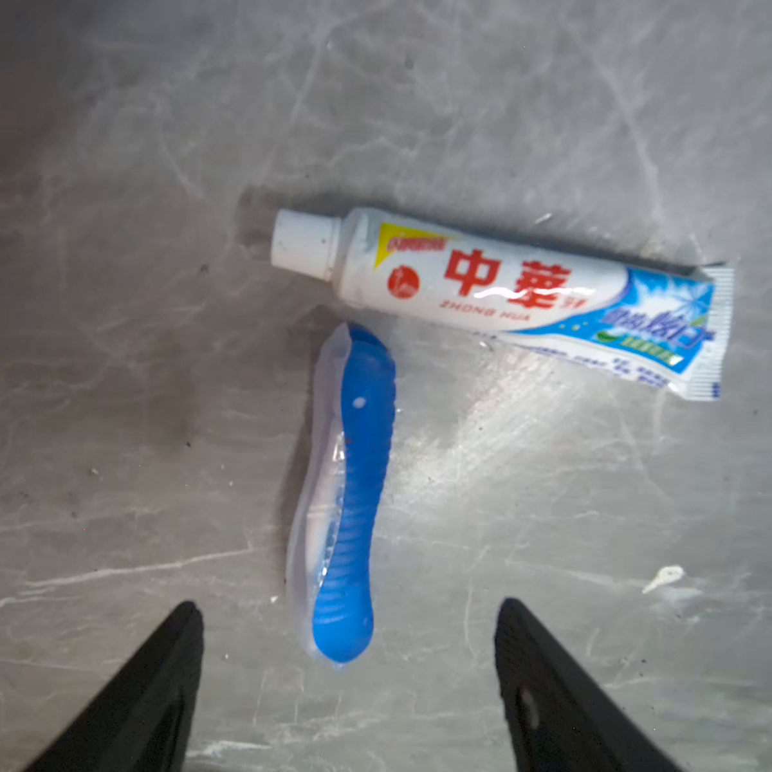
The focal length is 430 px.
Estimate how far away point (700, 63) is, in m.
0.084
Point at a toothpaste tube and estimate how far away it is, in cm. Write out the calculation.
Pixel: (637, 323)
Endpoints: (272, 262), (728, 336)
Size in the image = √((728 − 272)² + (336 − 262)²) = 462 px
Real size ≈ 10.3 cm
Distance = focal length × real size / size in the image = 430 × 10.3 / 462 = 9.6 cm
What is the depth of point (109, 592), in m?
0.151
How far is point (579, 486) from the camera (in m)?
0.125
